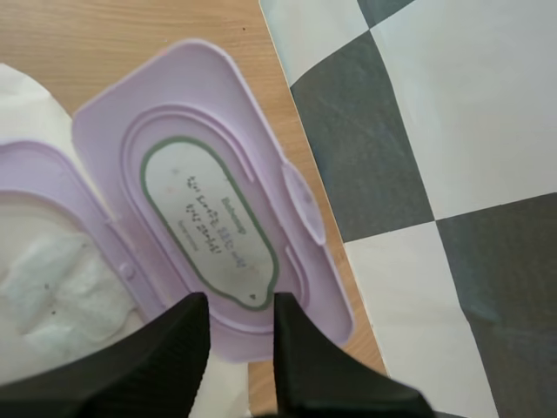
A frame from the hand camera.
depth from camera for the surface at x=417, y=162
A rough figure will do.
Somewhere near 25 centimeters.

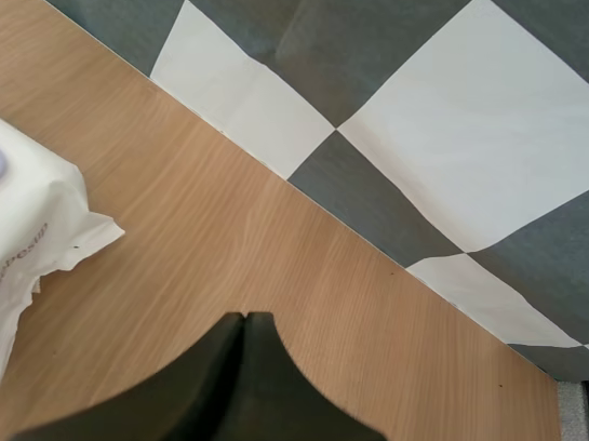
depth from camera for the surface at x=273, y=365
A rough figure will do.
Somewhere near 8 centimeters.

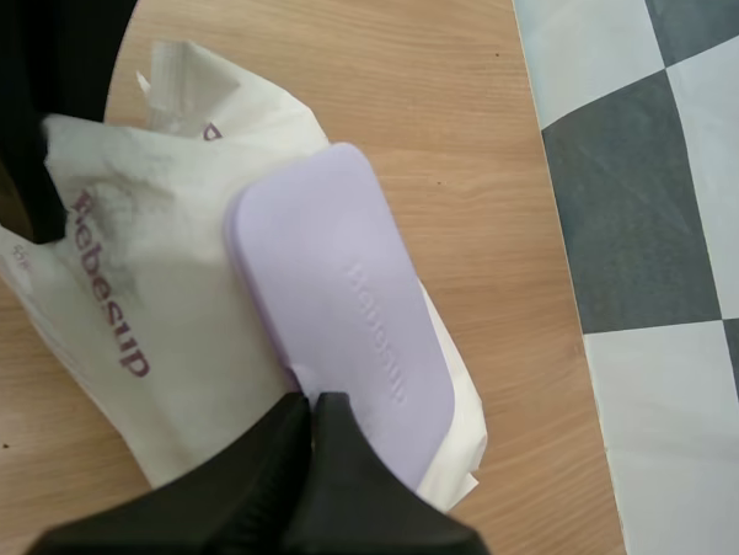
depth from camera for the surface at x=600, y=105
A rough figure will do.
Somewhere near 31 centimeters.

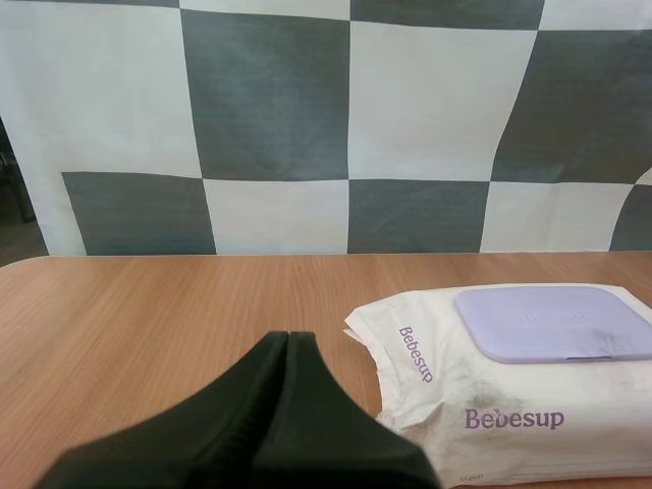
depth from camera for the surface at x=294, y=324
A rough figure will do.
Somewhere near 34 centimeters.

